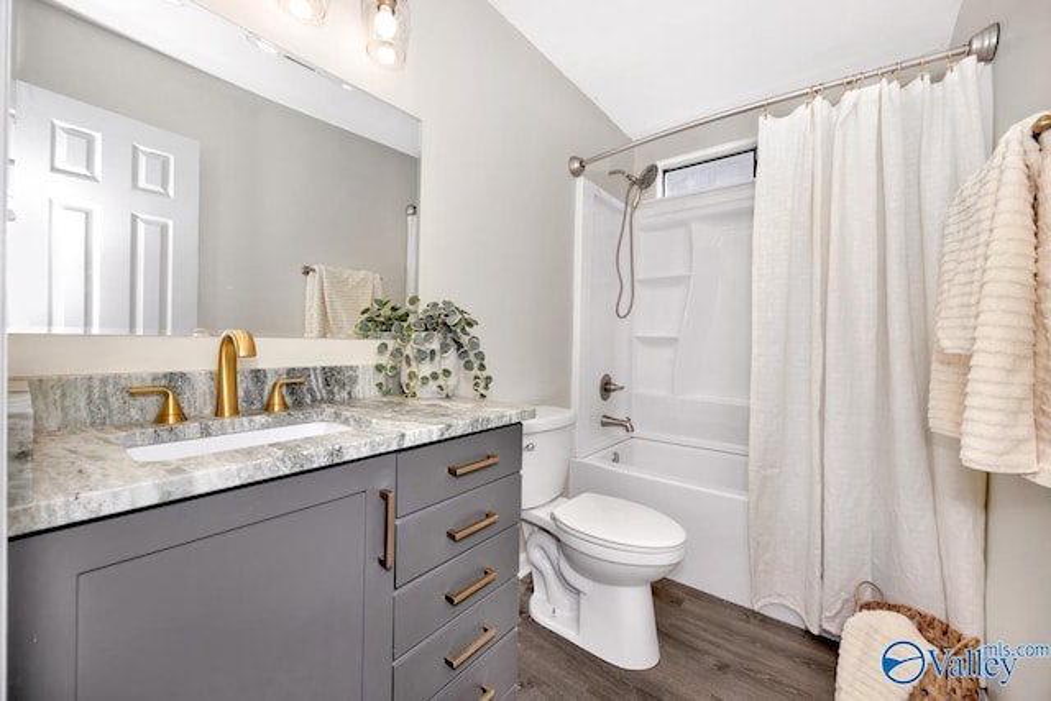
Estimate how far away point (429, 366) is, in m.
1.423
